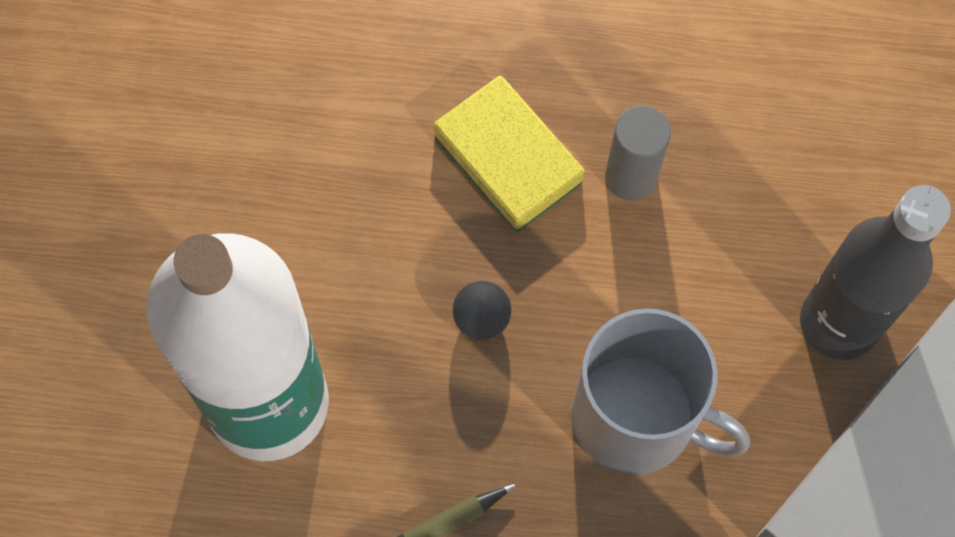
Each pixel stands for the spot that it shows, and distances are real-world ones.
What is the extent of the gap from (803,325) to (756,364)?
4.5 cm

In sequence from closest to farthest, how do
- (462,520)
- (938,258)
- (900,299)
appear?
(900,299)
(462,520)
(938,258)

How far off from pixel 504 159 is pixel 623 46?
14.4cm

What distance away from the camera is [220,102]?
1237 millimetres

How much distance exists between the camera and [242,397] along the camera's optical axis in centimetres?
97.7

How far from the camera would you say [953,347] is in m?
1.12

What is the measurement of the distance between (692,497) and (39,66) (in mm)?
596

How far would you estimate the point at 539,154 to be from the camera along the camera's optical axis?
1.20 meters

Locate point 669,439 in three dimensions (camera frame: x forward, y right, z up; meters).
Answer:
(1.047, 0.125, -0.112)

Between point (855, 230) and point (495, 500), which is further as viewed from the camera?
point (495, 500)

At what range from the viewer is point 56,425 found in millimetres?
1154

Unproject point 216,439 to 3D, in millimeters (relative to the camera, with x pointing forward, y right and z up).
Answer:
(1151, -187, -123)

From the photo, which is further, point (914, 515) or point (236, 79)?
point (236, 79)

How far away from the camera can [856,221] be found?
3.968ft

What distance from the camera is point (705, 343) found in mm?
1059

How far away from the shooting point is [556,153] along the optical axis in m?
1.20

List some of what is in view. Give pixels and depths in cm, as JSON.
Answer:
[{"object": "cylinder", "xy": [637, 152], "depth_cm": 113.2}, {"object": "bottle", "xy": [874, 276], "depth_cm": 103.0}]

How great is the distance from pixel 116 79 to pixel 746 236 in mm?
498
